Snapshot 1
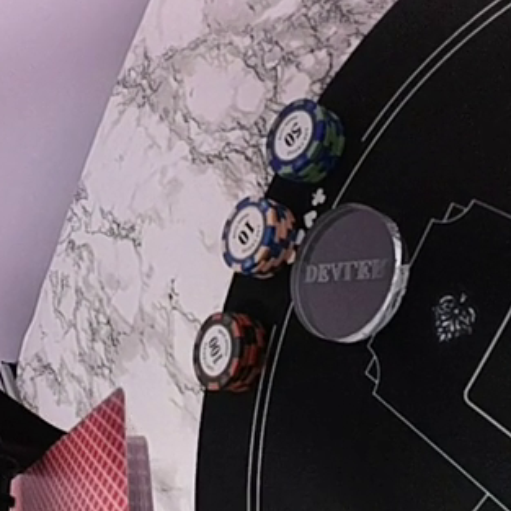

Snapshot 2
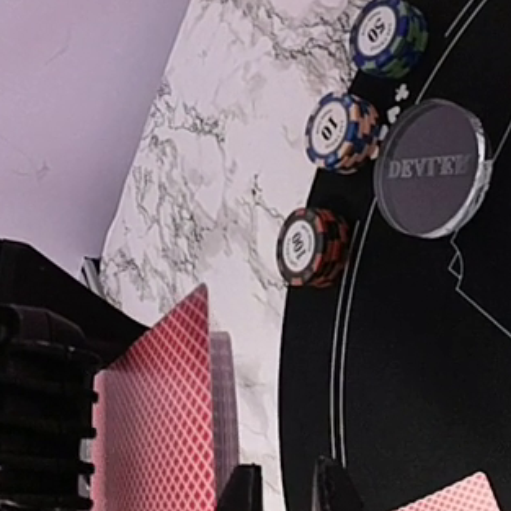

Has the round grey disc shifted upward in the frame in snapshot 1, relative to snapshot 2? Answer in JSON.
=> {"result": "no"}
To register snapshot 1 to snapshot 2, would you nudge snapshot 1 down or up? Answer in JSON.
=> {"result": "up"}
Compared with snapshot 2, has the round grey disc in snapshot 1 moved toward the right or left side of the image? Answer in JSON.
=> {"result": "left"}
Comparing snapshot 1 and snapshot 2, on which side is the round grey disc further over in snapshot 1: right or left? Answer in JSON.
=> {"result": "left"}
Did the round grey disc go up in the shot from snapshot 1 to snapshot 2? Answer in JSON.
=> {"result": "yes"}
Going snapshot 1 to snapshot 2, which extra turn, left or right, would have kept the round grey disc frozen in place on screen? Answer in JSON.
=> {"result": "right"}
